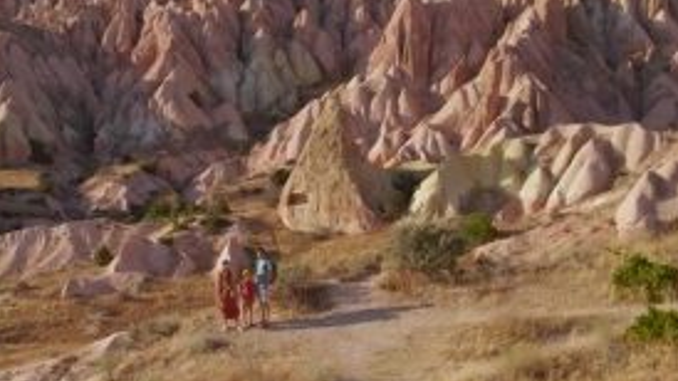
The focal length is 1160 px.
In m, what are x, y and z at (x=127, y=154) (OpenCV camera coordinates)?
(-13.56, -2.30, 73.41)

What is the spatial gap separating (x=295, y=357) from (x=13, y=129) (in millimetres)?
59351

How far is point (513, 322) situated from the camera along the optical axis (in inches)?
606

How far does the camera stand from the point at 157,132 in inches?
2970

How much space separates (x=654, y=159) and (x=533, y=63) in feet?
101

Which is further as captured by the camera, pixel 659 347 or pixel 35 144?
pixel 35 144

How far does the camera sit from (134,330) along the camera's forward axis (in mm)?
19557

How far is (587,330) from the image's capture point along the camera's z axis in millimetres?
15101

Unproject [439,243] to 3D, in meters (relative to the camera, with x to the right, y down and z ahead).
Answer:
(1.71, 0.93, 20.27)

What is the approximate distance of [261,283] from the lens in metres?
17.5

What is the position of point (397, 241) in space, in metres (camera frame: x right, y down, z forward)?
(1.02, 0.92, 20.99)

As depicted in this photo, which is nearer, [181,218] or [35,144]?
[181,218]

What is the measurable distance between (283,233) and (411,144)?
57.0 feet

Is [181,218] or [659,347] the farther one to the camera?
[181,218]

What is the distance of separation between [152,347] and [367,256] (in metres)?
7.64

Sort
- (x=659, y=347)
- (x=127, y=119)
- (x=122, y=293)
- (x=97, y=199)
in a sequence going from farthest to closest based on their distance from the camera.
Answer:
(x=127, y=119)
(x=97, y=199)
(x=122, y=293)
(x=659, y=347)

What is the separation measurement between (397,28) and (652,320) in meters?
62.2

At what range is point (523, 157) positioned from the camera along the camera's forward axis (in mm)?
42811

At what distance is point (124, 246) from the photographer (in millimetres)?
35455

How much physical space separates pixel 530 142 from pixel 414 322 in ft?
91.2

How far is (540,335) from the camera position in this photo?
49.5 feet

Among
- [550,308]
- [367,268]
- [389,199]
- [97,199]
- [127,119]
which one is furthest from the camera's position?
[127,119]

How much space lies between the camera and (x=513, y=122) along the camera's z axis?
57477 millimetres
